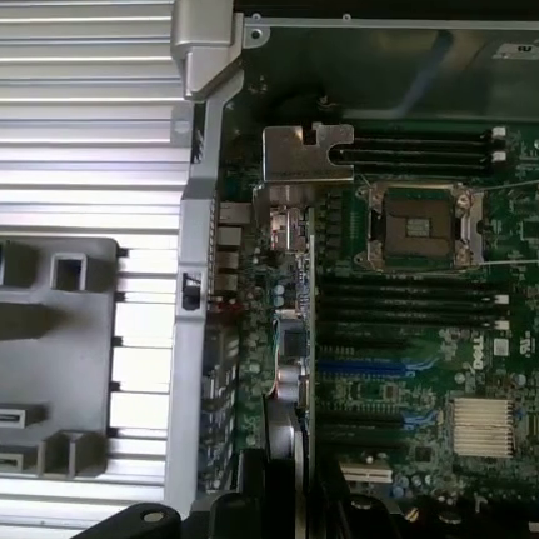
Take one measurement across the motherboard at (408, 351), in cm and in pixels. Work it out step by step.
Real size ≈ 30.9 cm
Edges: (404, 499), (415, 121)
Size in the image = √((415 - 404)² + (499 - 121)²) = 378 px
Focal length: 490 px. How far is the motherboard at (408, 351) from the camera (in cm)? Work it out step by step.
Distance = focal length · real size / size in the image = 490 · 30.9 / 378 = 40.1 cm
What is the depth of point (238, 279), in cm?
40.7
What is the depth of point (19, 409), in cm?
41.2
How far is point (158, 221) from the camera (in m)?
0.446
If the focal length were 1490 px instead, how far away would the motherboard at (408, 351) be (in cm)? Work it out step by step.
Distance = focal length · real size / size in the image = 1490 · 30.9 / 378 = 121.8 cm
